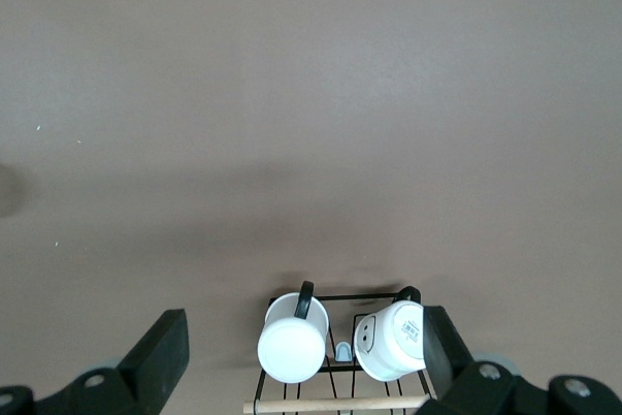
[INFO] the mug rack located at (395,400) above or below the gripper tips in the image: below
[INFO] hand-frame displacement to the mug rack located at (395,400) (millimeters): 95 right, 277 down, 316 forward
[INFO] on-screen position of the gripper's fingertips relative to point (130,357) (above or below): above
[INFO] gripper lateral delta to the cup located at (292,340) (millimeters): 37 left
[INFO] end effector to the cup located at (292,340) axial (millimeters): 322
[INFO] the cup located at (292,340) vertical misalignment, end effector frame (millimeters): 196 down
